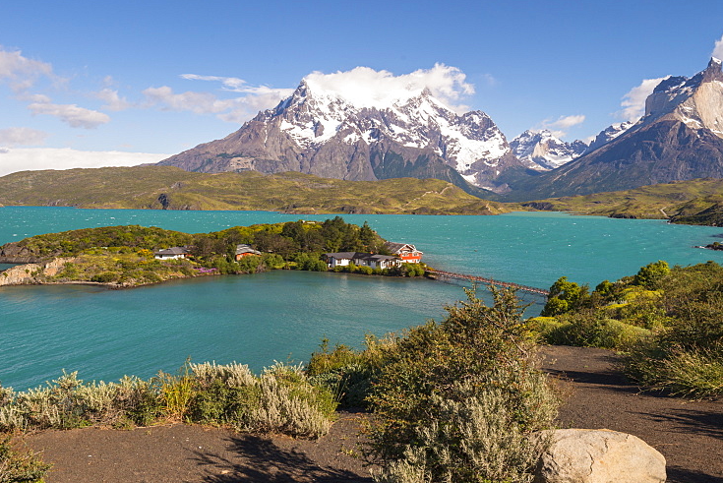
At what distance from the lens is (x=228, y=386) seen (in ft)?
44.0

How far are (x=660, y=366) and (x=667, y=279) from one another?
79.8 feet

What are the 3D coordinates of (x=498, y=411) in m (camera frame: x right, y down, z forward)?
(1.88, 2.34, 6.11)

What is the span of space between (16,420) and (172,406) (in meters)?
3.48

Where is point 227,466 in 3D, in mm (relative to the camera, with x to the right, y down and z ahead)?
(-2883, 4913, 9908)

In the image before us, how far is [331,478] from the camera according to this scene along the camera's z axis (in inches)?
372

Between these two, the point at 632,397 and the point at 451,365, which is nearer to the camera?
the point at 451,365

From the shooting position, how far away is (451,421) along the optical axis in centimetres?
622

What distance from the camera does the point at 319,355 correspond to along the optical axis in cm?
2366

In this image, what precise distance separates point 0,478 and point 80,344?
43.9 m

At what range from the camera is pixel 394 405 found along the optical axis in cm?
691

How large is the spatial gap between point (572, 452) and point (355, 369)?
1089cm

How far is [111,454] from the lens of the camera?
1040 centimetres

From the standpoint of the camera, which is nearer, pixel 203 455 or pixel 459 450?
pixel 459 450

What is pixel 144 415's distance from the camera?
12.0 m

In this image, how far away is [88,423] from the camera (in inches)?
467

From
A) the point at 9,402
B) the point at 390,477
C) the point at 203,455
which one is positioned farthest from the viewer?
the point at 9,402

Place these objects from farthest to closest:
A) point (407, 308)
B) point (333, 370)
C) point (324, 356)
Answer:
point (407, 308) > point (324, 356) > point (333, 370)

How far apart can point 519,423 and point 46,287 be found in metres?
87.6

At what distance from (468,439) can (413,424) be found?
90 centimetres

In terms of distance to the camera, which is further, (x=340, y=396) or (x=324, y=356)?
(x=324, y=356)

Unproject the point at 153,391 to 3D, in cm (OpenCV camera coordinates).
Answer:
(-593, 432, 1316)

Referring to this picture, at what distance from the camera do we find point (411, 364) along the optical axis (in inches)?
338
